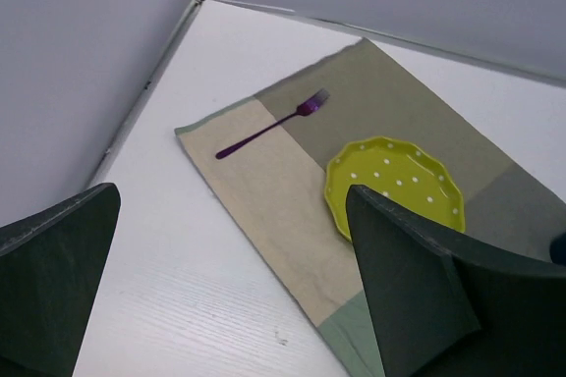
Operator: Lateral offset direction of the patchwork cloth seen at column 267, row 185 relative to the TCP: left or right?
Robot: right
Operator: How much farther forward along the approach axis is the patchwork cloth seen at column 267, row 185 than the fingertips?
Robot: 8.7 inches
